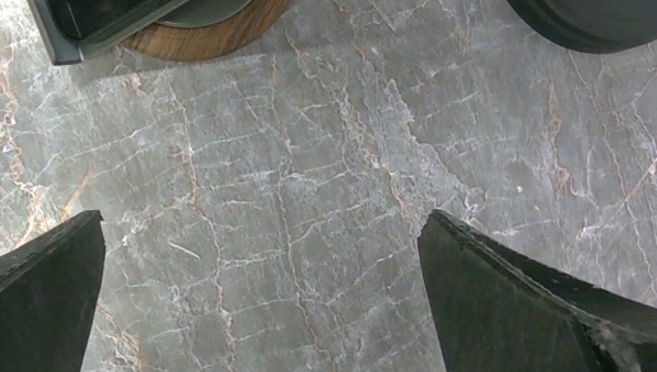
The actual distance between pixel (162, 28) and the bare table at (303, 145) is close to 7.3 cm.
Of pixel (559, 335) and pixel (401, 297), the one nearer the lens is pixel (559, 335).
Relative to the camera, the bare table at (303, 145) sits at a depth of 22.8 cm.
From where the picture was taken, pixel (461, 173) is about 24.8 cm away.
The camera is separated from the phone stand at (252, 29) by 21.3 cm.
